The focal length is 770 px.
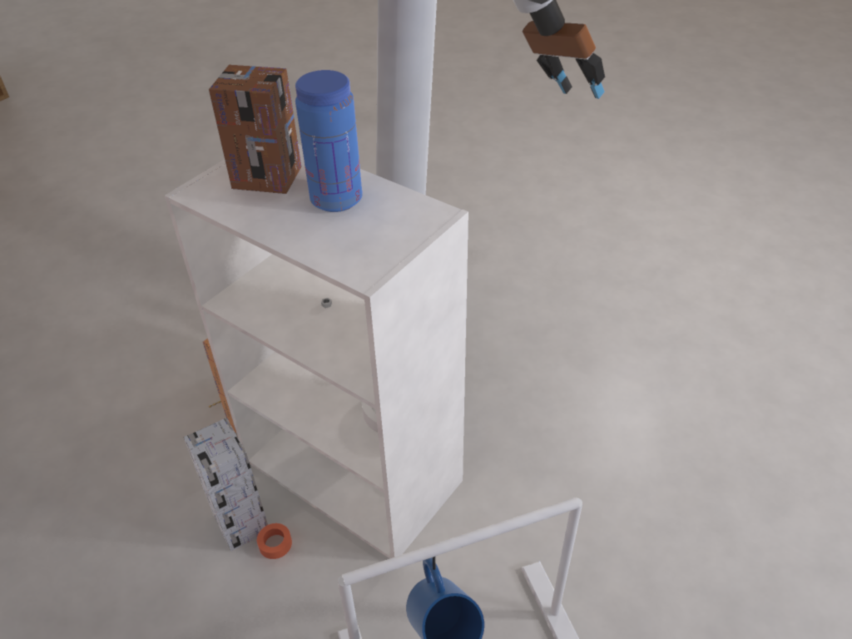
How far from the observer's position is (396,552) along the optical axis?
116.2cm

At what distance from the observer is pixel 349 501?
1.25 meters

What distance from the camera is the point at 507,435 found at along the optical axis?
1347 millimetres

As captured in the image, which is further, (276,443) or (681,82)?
(681,82)

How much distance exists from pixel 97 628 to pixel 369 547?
1.331 feet

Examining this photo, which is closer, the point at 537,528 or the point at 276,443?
the point at 537,528

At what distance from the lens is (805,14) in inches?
102.52

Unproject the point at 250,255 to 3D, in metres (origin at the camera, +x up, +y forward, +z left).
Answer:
(0.092, 1.102, 0.252)

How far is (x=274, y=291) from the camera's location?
42.55 inches

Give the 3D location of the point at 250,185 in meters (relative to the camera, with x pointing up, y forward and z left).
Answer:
(0.163, 0.941, 0.215)

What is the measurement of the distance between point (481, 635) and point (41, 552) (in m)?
0.73

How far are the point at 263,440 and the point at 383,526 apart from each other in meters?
0.27

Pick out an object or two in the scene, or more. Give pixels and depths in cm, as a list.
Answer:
- jar (329,140): 83.8 cm
- mug (446,612): 96.6 cm

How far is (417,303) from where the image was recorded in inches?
35.12

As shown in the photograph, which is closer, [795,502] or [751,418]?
[795,502]

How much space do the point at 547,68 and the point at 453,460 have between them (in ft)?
2.62

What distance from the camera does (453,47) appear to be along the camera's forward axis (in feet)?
8.13

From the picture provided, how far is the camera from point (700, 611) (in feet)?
3.65
